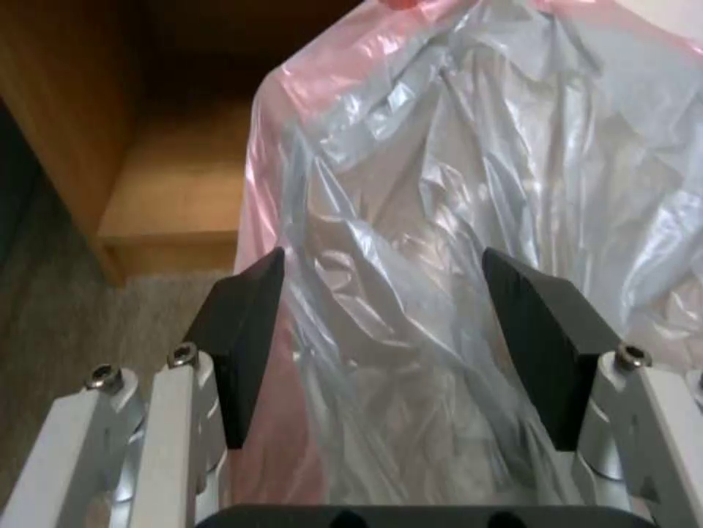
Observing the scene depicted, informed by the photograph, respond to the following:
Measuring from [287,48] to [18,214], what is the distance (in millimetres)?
404

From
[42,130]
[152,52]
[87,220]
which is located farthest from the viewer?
[152,52]

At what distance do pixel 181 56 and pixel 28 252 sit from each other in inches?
11.45

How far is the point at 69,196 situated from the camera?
36.8cm

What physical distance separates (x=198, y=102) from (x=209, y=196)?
143 mm

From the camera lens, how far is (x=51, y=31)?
1.117 ft

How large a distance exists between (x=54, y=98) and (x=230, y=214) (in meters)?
0.181

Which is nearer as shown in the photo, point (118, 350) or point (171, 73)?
point (118, 350)

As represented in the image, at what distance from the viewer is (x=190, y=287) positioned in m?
0.450

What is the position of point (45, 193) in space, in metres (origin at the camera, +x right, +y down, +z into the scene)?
(-0.421, -0.072, 0.492)

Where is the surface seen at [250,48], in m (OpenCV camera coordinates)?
(-0.158, -0.253, 0.564)

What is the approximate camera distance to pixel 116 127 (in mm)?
441

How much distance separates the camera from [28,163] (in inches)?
18.66

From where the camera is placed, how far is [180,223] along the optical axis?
1.361 feet

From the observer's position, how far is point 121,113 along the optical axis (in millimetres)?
449

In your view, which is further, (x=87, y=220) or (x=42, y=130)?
(x=87, y=220)

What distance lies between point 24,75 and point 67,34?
69 mm

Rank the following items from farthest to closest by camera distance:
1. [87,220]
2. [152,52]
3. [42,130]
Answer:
[152,52]
[87,220]
[42,130]

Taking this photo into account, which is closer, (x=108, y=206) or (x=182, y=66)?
(x=108, y=206)

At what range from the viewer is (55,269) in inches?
17.62

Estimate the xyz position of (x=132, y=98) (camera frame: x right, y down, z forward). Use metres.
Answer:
(-0.290, -0.164, 0.474)

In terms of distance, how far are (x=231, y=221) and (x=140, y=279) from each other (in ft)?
0.457

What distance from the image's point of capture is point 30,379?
1.275 feet
